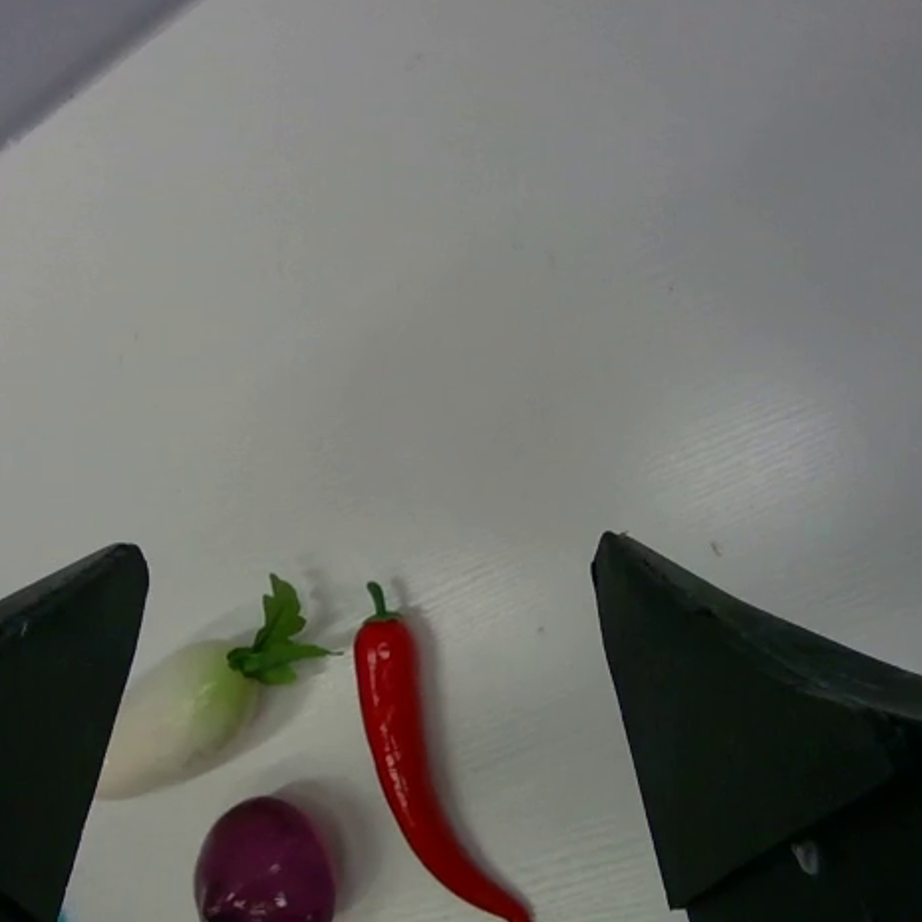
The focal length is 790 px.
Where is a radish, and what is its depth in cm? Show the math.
Pixel: (181, 714)
Opposite edges: (166, 659), (235, 736)
Size in the image = √((235 - 166)² + (736 - 659)²) = 103 px
Real size ≈ 5.3 cm
Distance from the camera = focal length · real size / size in the image = 790 · 5.3 / 103 = 40.7 cm
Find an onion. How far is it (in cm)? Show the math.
Pixel: (265, 877)
Opposite edges: (199, 862), (328, 862)
Size in the image = 328 - 199 = 129 px
Real size ≈ 6.4 cm
Distance from the camera = focal length · real size / size in the image = 790 · 6.4 / 129 = 39.2 cm
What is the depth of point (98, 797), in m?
0.417
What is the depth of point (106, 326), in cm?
51.0
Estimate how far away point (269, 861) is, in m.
0.367
